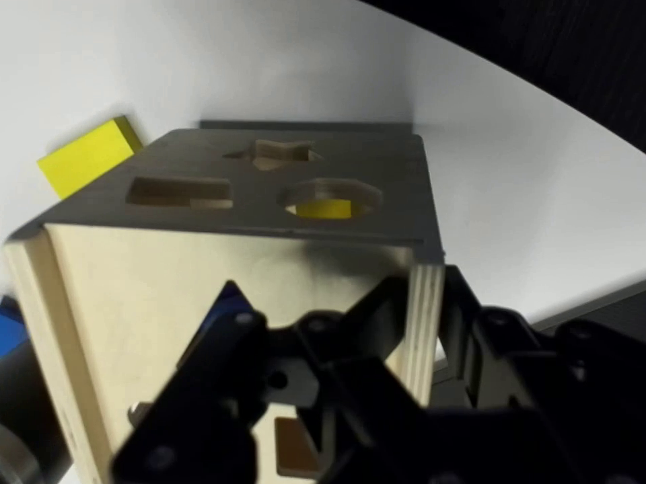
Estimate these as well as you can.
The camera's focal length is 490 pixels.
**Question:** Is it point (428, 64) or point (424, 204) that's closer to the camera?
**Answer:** point (424, 204)

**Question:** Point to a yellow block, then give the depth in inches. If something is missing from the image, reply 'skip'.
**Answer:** (87, 158), 11.7 in

